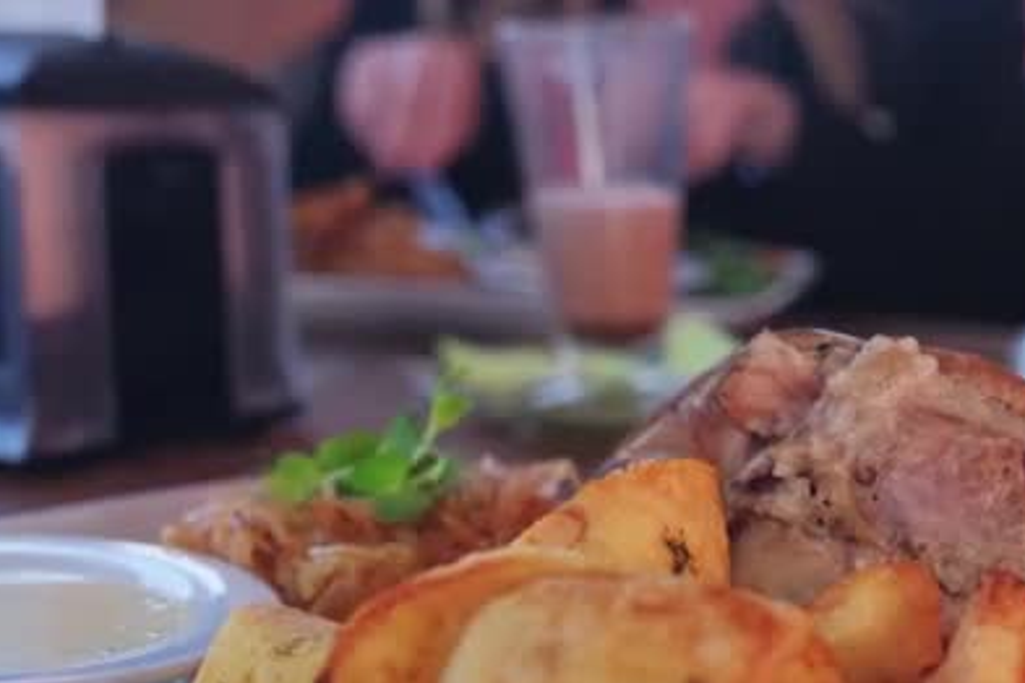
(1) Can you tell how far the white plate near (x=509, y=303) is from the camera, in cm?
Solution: Its depth is about 130.1 cm.
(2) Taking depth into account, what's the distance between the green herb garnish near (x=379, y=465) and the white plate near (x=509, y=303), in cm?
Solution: That's roughly 53.1 cm.
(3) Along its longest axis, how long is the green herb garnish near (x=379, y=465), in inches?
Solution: 2.5 in, roughly.
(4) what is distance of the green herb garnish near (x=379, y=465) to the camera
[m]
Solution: Approximately 0.776 m.
